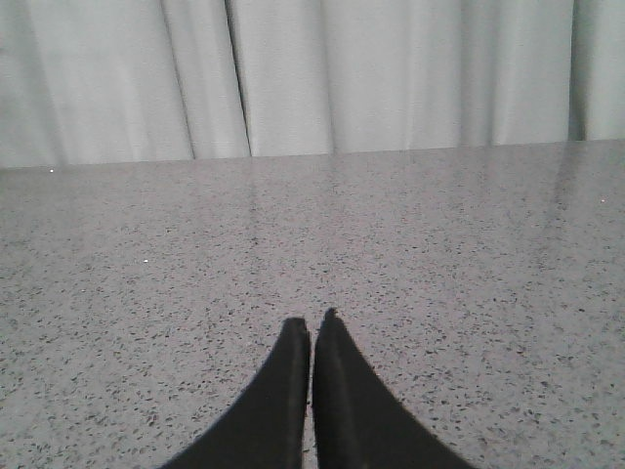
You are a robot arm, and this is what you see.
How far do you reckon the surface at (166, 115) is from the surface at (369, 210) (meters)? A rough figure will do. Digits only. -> 0.30
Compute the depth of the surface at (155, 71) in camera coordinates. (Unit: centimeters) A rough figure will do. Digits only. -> 56
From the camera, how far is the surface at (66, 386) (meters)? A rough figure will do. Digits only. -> 0.24
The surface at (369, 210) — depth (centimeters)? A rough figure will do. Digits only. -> 43
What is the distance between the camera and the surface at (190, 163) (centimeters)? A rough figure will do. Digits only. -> 59
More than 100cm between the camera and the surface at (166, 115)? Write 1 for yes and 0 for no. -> 0
